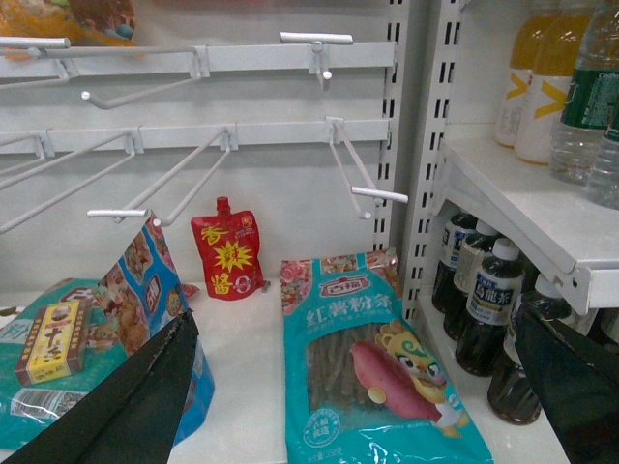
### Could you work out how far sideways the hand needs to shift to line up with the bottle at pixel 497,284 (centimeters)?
21.9 right

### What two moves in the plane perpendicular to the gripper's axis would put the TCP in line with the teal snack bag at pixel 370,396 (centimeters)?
5.0 right and 28.5 down

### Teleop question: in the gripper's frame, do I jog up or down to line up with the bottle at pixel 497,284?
down

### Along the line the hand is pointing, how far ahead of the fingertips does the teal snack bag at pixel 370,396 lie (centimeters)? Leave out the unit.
19.7

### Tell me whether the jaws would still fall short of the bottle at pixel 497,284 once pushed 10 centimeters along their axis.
yes

